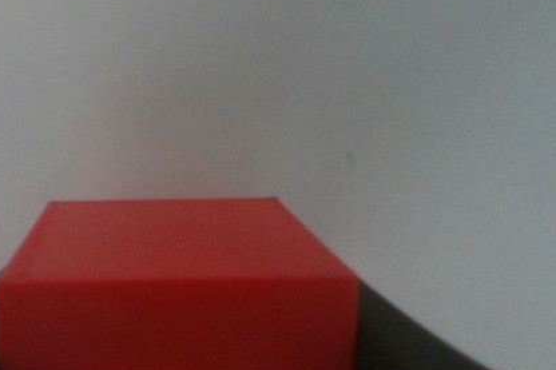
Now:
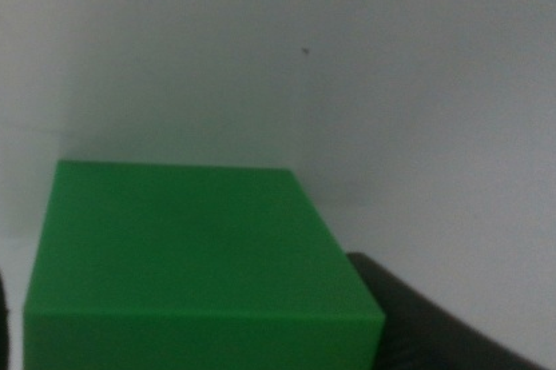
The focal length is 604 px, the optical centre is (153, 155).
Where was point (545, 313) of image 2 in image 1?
out of view
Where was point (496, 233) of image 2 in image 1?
out of view
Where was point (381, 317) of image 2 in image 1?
on the gripper
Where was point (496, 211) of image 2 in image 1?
out of view
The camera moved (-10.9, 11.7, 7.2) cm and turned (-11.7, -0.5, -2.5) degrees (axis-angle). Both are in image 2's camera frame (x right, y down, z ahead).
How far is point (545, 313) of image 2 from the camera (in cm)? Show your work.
In image 1: out of view, so can't triangulate
Depth by eye: about 14.9 cm
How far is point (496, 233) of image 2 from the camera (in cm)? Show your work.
In image 1: out of view, so can't triangulate
Depth by eye: about 14.2 cm
